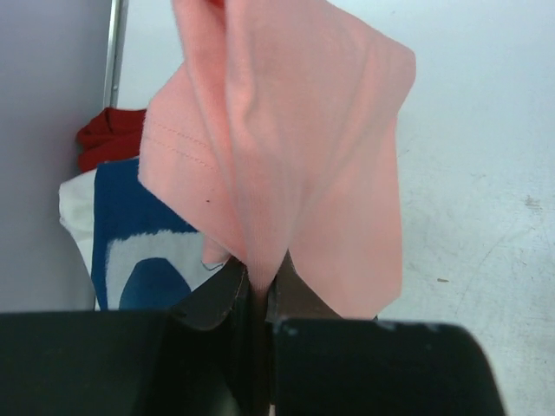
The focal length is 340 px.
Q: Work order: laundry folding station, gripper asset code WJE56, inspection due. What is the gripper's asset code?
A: The gripper's asset code is WJE56.
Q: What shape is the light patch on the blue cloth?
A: A curved arch
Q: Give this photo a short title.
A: Gripper holding up pink fabric
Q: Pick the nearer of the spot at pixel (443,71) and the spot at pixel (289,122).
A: The spot at pixel (289,122).
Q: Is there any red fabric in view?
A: Yes, a piece of red fabric is at the left.
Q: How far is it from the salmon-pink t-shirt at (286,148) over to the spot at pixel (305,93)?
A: 3.5 centimeters.
